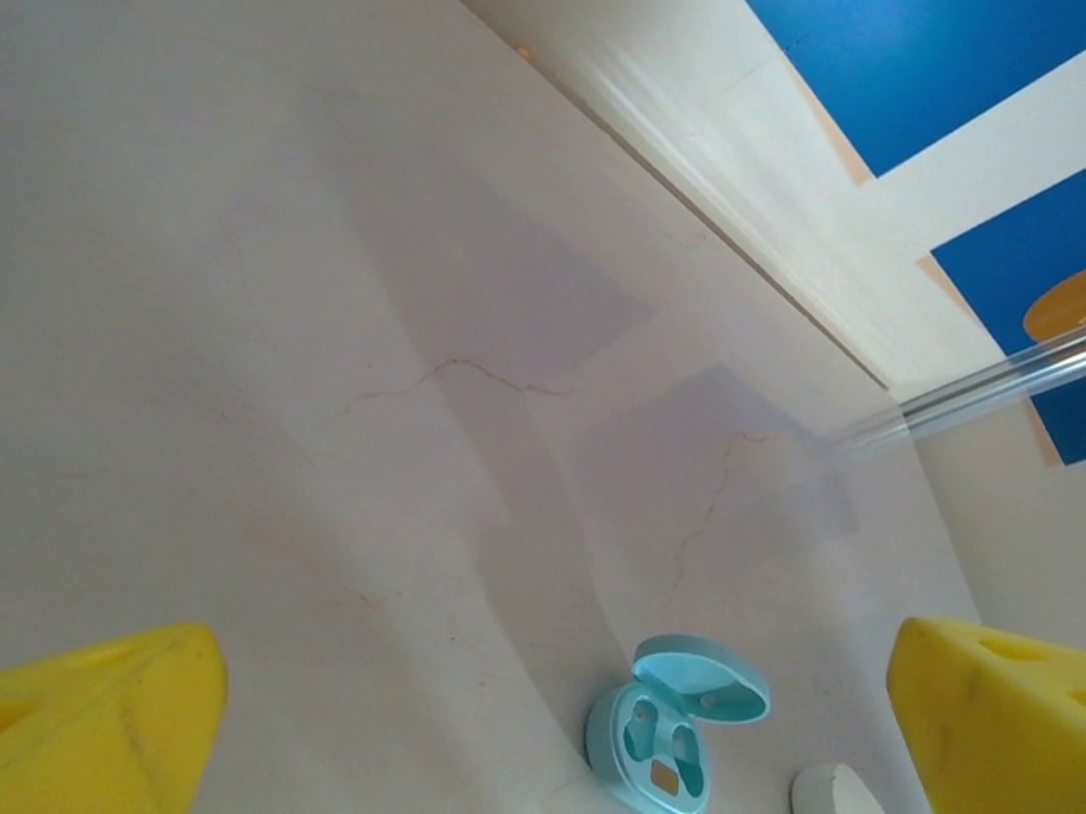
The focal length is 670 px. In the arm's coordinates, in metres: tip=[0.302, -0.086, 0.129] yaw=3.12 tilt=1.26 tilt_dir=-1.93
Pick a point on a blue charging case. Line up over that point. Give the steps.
Blue charging case: pixel (642, 738)
Going straight down, the gripper lands at: (208, 766)
Gap right in the picture: about 0.145 m
Gap up in the picture: about 0.025 m
Picture right, in the arm's axes = (cos(yaw), sin(yaw)) = (cos(3.12), sin(3.12)) = (-1.000, 0.022)
Picture up, in the arm's axes = (-sin(yaw), cos(yaw)) = (-0.022, -1.000)
Move = gap right * picture right + gap up * picture up = 0.145 * (-1.000, 0.022) + 0.025 * (-0.022, -1.000) = (-0.146, -0.022) m
Goal = tip + move = (0.302, -0.086) + (-0.146, -0.022) = (0.156, -0.108) m
Distance to move = sqrt((-0.146)^2 + (-0.022)^2) = 0.148 m
Already lined up (within 0.02 m)? 0.148 >= 0.02, so no
